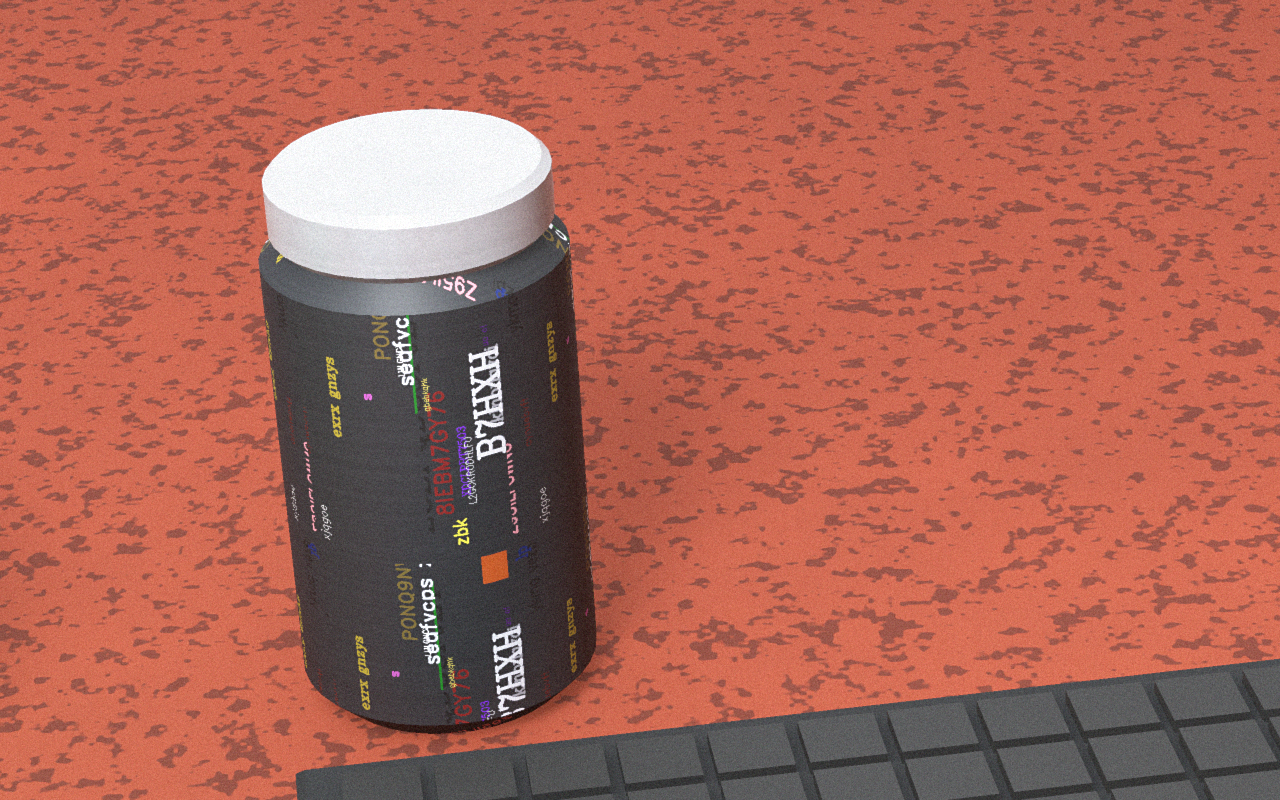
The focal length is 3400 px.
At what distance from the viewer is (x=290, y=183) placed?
2.303 ft

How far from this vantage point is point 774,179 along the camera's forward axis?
1.003 meters

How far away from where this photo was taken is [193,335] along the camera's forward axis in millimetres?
929

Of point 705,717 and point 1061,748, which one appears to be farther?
point 705,717

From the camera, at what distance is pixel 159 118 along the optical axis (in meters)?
1.072

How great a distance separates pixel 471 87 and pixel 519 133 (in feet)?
1.199

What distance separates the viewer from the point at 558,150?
103.1 cm

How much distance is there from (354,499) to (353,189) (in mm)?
66

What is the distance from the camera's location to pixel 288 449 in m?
0.723

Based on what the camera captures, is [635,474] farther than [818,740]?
Yes

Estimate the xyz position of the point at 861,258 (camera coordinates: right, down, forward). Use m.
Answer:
(0.062, -0.040, 0.950)

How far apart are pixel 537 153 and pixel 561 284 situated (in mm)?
28

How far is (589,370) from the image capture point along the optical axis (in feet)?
2.942

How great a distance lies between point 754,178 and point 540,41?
13.9 centimetres

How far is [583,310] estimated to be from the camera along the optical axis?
36.60 inches

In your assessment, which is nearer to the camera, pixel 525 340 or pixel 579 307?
pixel 525 340

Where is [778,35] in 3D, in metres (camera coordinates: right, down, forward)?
(0.045, -0.119, 1.108)
